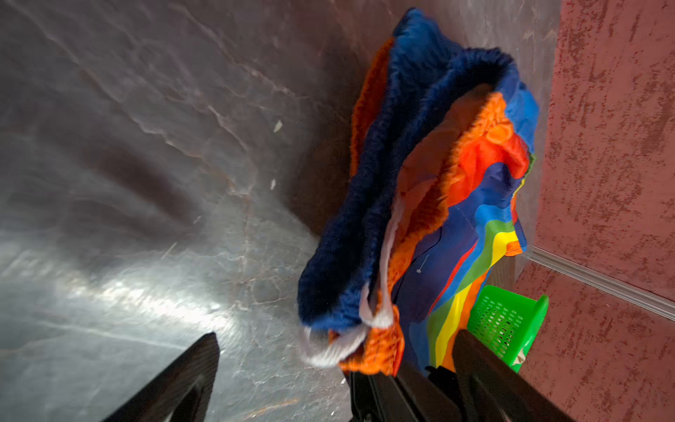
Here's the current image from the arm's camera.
Would the tool's pointing direction hit within 0.03 m of the white drawstring near (336,351)? Write 1 for yes and 0 for no. 1
If the hand keeps moving straight where it points, how far until the fingertips are level with the white drawstring near (336,351), in m? Answer in a sentence. In the pointing direction, the distance still to close between the jaws and the white drawstring near (336,351) is 0.006 m.
